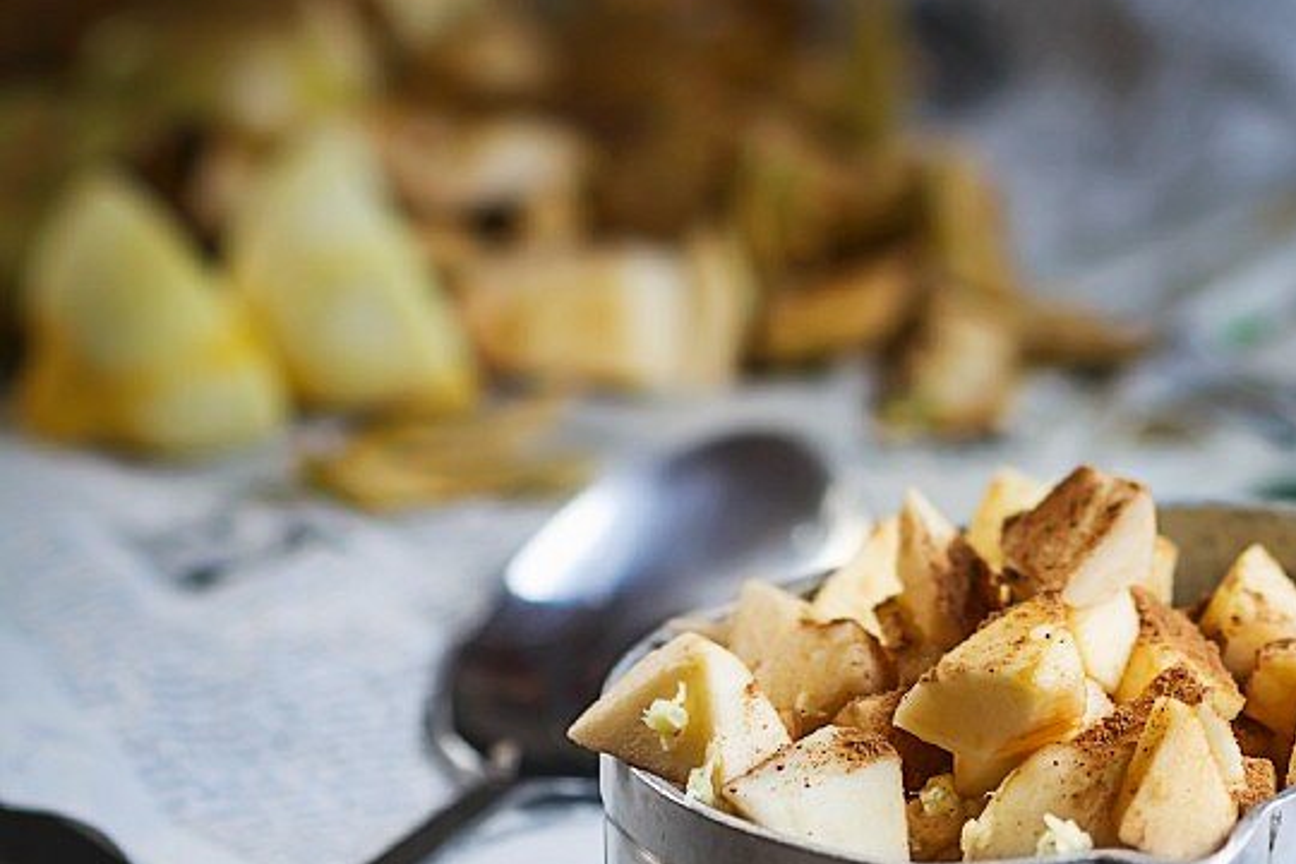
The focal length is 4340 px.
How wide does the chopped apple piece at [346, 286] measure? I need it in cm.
That'd be about 4.0 cm.
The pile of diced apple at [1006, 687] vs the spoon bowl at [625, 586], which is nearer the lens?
I'd say the pile of diced apple.
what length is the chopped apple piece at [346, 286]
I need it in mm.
Probably 67 mm.
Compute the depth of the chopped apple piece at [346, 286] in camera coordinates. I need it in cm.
Approximately 98.1 cm.
